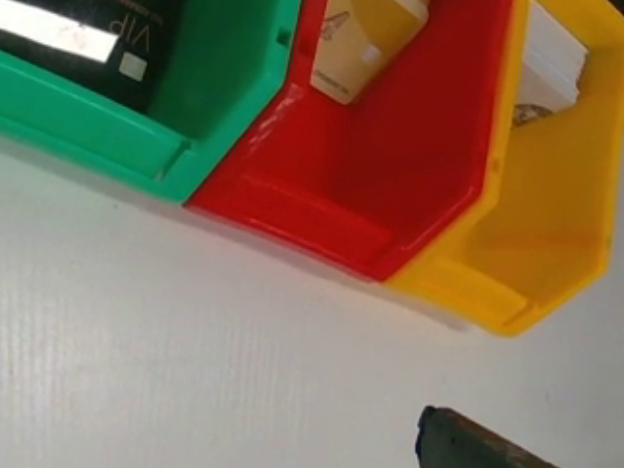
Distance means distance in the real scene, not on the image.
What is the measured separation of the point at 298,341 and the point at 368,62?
0.142 m

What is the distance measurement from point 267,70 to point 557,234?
24.2 cm

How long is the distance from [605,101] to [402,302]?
15.7 centimetres

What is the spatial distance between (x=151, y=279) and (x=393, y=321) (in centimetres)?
15.9

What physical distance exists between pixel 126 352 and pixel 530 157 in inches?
10.97

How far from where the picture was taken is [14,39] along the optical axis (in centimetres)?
27.1

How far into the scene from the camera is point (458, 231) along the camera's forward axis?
365 mm

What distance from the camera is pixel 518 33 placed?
37.7 centimetres

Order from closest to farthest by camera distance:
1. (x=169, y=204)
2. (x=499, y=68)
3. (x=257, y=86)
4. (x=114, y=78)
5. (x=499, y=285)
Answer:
(x=257, y=86) < (x=114, y=78) < (x=169, y=204) < (x=499, y=68) < (x=499, y=285)

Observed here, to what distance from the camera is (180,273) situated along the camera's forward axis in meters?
0.333

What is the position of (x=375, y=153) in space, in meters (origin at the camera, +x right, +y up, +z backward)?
(0.030, 0.039, -0.391)

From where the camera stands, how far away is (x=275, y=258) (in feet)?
1.220

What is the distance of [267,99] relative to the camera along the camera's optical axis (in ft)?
0.905

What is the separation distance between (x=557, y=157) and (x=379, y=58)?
13.3cm

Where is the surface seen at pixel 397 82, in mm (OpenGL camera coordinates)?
(41, 74, -397)

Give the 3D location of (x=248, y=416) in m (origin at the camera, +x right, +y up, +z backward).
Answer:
(-0.030, -0.087, -0.353)

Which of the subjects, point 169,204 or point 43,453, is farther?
point 169,204

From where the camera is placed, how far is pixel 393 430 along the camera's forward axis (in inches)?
16.69

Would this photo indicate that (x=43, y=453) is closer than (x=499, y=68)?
Yes

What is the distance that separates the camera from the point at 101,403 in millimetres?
300

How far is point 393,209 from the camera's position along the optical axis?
0.371 meters

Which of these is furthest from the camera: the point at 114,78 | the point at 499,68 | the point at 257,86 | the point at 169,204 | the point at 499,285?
the point at 499,285

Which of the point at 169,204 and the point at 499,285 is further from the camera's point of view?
the point at 499,285
